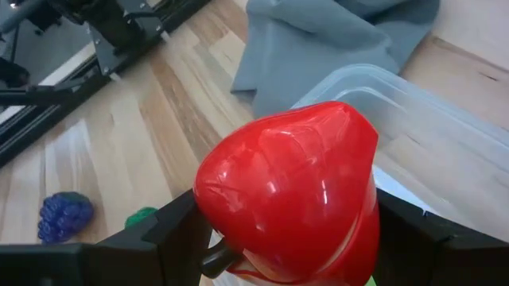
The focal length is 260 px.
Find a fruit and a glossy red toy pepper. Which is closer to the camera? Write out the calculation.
Fruit: pixel (66, 213), depth: about 27.7 cm
Glossy red toy pepper: pixel (285, 194), depth: about 6.4 cm
Depths: 6.4 < 27.7
Answer: glossy red toy pepper
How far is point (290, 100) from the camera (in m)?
0.221
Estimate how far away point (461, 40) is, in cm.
23.4
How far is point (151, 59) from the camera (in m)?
0.418
